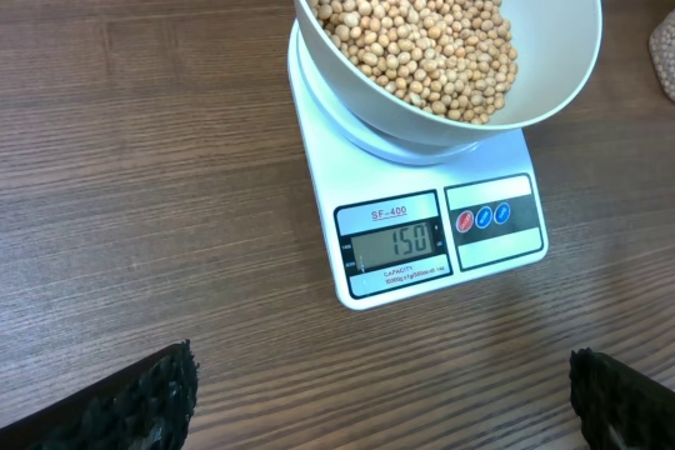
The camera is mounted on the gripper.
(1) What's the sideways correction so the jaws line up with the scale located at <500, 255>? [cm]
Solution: 7.2 right
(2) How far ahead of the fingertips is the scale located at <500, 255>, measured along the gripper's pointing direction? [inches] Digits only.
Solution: 6.5
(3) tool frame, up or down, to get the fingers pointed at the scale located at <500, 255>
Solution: down
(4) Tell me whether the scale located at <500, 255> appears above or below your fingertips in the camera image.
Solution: above
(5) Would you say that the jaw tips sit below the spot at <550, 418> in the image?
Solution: no
